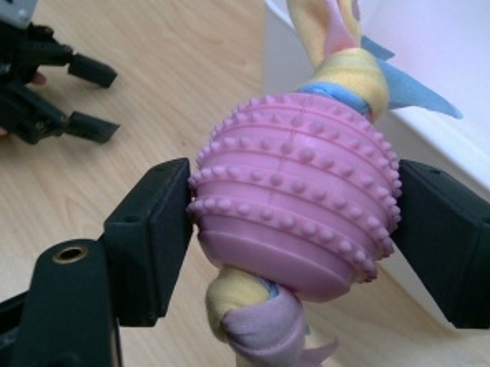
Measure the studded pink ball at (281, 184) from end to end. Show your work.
Real span: about 5.2 cm
Opposite edges: (200, 154), (394, 228)
Span in the image = sqrt((394 - 200)^2 + (228 - 154)^2) = 208 px
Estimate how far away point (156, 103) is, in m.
0.360
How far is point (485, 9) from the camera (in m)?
0.283
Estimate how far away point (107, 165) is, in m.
0.319
